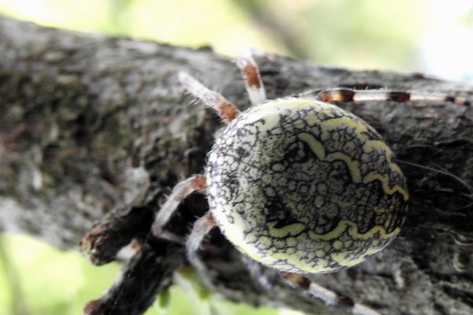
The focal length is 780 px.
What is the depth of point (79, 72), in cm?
6.3
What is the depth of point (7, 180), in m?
0.064
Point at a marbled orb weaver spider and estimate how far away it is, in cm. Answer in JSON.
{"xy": [296, 183], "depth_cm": 5.3}
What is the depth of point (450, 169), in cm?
5.2
